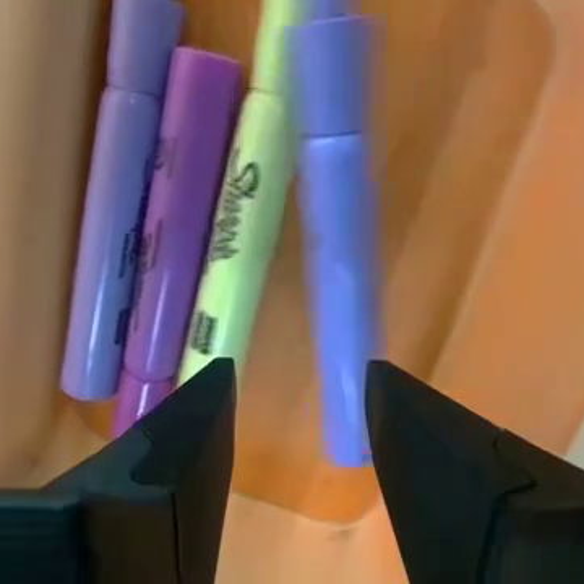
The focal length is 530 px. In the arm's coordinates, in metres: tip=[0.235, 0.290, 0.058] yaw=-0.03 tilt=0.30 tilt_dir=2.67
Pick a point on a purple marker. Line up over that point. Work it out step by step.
Purple marker: pixel (201, 103)
Spot straight below the gripper: (328, 352)
Gap right in the image ≈ -0.033 m
Gap up in the image ≈ 0.061 m
Image right, in the arm's axes = (cos(yaw), sin(yaw)) = (cos(-0.03), sin(-0.03)) = (1.000, -0.030)
Image up, in the arm's axes = (-sin(yaw), cos(yaw)) = (0.030, 1.000)
Move = gap right · image right + gap up · image up = -0.033 · (1.000, -0.030) + 0.061 · (0.030, 1.000) = (-0.031, 0.062) m
Target = tip + move = (0.235, 0.290) + (-0.031, 0.062) = (0.204, 0.352) m
Distance to move = √((-0.031)² + 0.062²) = 0.069 m
Lined up before moving (within 0.02 m)? 0.069 ≥ 0.02, so no
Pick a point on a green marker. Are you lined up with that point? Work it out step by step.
Green marker: pixel (260, 167)
Spot straight below the gripper: (328, 352)
Gap right in the image ≈ -0.018 m
Gap up in the image ≈ 0.045 m
Image right, in the arm's axes = (cos(yaw), sin(yaw)) = (cos(-0.03), sin(-0.03)) = (1.000, -0.030)
Image up, in the arm's axes = (-sin(yaw), cos(yaw)) = (0.030, 1.000)
Move = gap right · image right + gap up · image up = -0.018 · (1.000, -0.030) + 0.045 · (0.030, 1.000) = (-0.017, 0.046) m
Target = tip + move = (0.235, 0.290) + (-0.017, 0.046) = (0.218, 0.336) m
Distance to move = √((-0.017)² + 0.046²) = 0.049 m
Lined up (within 0.02 m)? 0.049 ≥ 0.02, so no
